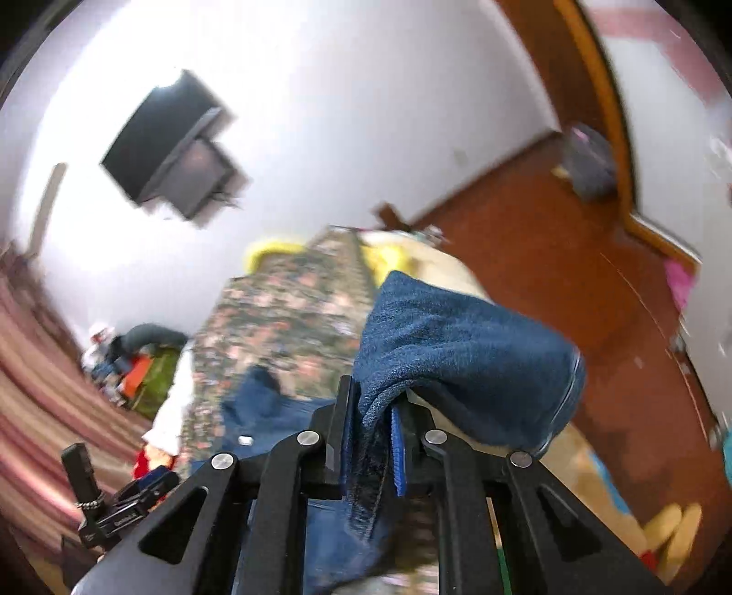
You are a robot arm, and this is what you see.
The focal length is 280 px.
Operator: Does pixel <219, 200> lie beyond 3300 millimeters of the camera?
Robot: no
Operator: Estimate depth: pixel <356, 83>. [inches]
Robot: Around 44.8 inches.
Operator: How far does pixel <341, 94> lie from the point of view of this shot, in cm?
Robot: The camera is 116.1 centimeters from pixel <341, 94>.
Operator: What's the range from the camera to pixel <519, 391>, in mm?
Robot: The camera is 113 millimeters from pixel <519, 391>.
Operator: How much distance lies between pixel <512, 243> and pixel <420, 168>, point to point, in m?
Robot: Close to 0.719 meters.
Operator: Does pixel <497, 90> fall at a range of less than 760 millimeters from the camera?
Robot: no
